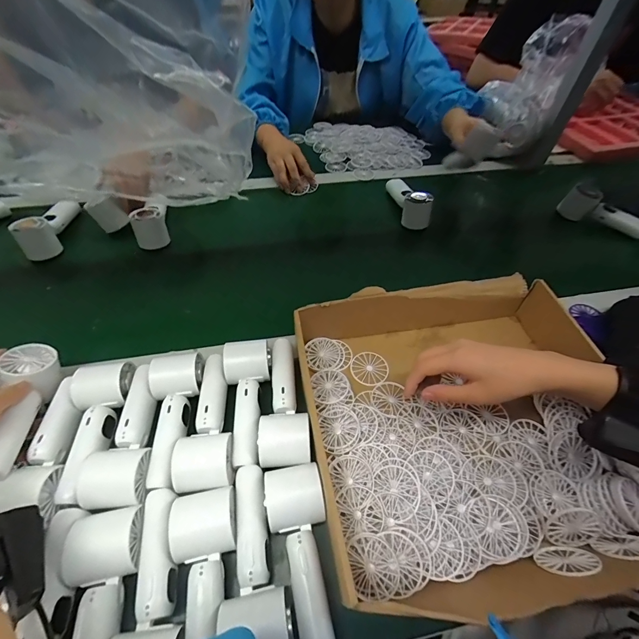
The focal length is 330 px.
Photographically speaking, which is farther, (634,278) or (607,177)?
(607,177)

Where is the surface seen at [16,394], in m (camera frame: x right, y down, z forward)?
(-0.319, 0.079, 0.345)

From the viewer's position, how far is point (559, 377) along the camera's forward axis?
1.038 ft

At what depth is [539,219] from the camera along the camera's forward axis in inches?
27.98

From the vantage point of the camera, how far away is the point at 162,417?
0.365m

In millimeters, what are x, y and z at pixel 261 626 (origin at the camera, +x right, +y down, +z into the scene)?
(-45, 238, 254)

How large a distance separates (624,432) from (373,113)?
957 mm

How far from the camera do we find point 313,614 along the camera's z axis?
26.5 centimetres

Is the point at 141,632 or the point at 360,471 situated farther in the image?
the point at 360,471

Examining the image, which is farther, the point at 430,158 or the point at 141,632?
the point at 430,158

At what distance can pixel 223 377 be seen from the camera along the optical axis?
1.323 feet

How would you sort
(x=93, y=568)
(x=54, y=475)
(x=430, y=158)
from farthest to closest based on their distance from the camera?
1. (x=430, y=158)
2. (x=54, y=475)
3. (x=93, y=568)

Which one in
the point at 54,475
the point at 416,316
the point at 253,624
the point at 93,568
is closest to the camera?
the point at 253,624

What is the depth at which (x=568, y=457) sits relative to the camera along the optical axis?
1.170ft

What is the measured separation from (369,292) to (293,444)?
207mm

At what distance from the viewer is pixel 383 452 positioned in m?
0.367

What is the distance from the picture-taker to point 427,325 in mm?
490

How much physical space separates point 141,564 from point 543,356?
0.424 meters

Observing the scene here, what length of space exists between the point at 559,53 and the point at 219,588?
43.37 inches

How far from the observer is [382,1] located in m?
0.796

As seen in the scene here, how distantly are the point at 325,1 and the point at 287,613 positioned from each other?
3.604ft

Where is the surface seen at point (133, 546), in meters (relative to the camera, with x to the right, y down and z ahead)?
(-0.164, 0.199, 0.289)

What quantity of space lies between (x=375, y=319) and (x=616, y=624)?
0.361 metres
